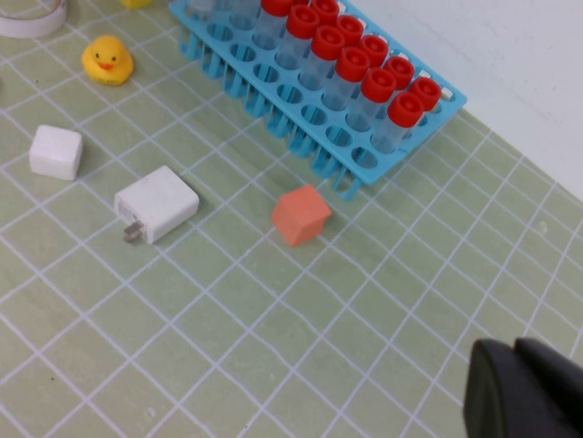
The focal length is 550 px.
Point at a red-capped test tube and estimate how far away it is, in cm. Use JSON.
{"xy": [302, 23], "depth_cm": 48.7}
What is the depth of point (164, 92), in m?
0.526
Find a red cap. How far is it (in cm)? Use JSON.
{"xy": [405, 109], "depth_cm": 48.5}
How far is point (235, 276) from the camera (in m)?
0.448
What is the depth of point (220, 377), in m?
0.402
